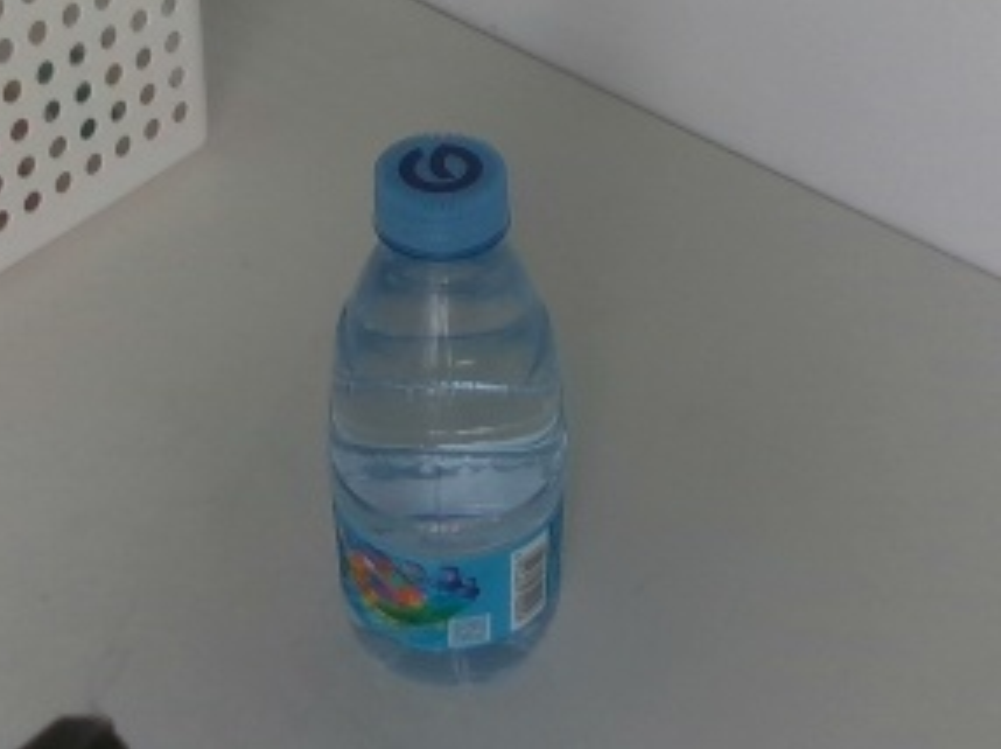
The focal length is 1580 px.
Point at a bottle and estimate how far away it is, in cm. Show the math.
Position in the image: (446, 355)
Edge pixels: (330, 409), (561, 409)
Span in pixels = 561 - 330 = 231 px
Physical span ≈ 6.0 cm
Distance from the camera = focal length · physical span / span in pixels = 1580 · 6.0 / 231 = 41.0 cm
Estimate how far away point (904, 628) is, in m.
0.49
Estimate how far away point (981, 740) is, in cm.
46.4
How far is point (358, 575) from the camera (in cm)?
44.2
